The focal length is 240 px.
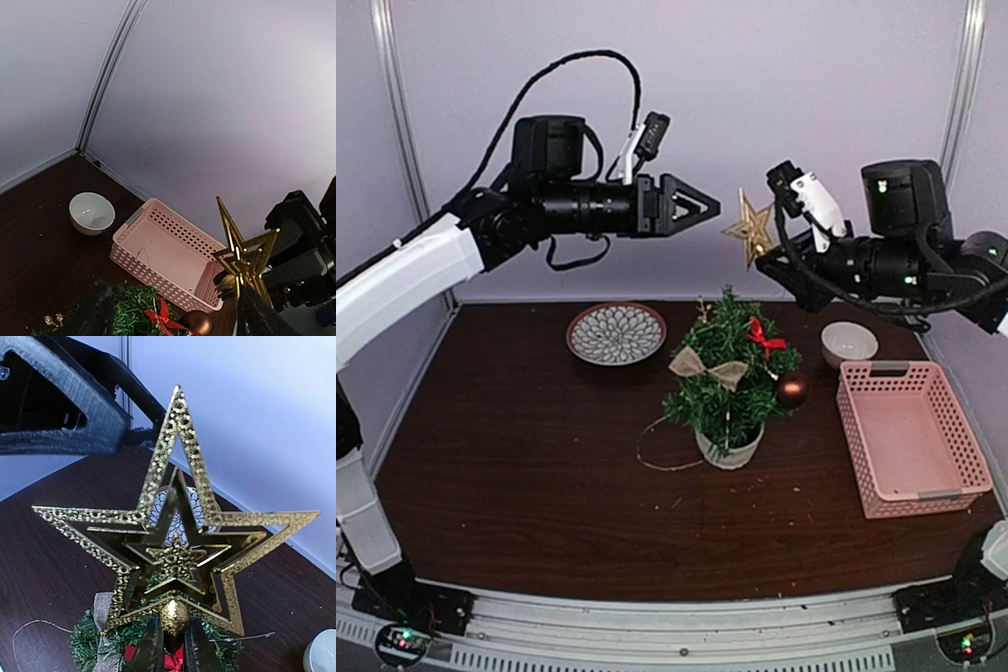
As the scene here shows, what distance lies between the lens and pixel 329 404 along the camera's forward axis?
37.0 centimetres

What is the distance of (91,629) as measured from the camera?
22.9 cm

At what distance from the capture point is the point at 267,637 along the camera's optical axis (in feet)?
1.334

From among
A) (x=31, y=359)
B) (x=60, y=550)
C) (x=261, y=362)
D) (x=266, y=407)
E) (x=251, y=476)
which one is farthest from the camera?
(x=251, y=476)

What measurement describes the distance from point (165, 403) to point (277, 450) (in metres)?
0.384

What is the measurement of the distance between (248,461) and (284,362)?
0.899 feet

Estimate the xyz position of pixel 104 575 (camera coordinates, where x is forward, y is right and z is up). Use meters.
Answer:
(0.491, -0.138, -0.157)

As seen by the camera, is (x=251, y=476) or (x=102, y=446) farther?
(x=251, y=476)

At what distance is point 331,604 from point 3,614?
2.491ft

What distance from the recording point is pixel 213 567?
8.5 centimetres

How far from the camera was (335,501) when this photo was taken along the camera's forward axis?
17.95 inches

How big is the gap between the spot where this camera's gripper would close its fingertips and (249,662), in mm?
407

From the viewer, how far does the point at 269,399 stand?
0.465m

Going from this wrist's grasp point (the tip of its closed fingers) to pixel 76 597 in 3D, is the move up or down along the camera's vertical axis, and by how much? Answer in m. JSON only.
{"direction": "down", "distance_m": 0.142}

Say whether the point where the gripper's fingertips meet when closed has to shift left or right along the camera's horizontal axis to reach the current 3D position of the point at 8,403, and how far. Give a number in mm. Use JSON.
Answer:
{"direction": "left", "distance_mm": 72}

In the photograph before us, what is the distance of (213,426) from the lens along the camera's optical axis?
2.040 ft

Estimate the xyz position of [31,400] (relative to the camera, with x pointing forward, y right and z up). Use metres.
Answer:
(0.092, -0.064, 0.048)

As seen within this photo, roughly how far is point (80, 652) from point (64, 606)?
0.267 meters

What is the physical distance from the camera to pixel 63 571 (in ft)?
1.597

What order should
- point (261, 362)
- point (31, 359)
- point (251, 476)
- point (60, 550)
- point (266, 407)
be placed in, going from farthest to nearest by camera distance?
1. point (251, 476)
2. point (60, 550)
3. point (266, 407)
4. point (261, 362)
5. point (31, 359)

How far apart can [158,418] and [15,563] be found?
0.541 meters

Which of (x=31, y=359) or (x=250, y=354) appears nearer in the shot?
(x=31, y=359)

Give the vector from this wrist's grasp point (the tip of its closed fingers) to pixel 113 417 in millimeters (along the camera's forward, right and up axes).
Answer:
(-16, -21, 83)

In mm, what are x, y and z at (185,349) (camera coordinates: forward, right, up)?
(547, 48, 419)

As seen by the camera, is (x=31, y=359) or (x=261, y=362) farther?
(x=261, y=362)

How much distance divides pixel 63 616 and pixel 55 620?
1.9cm

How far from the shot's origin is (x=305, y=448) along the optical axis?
0.458 meters
